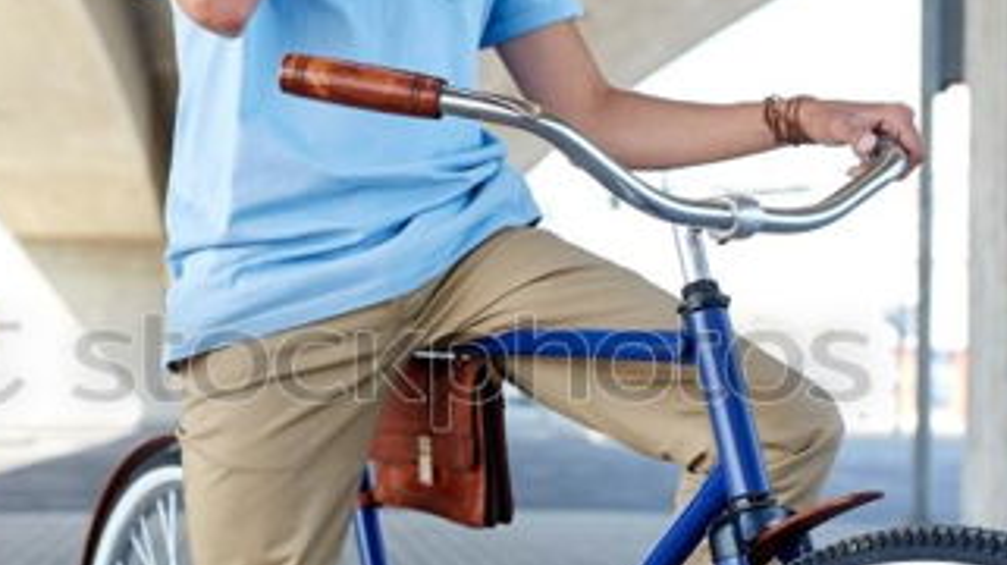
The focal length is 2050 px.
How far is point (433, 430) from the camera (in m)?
2.279
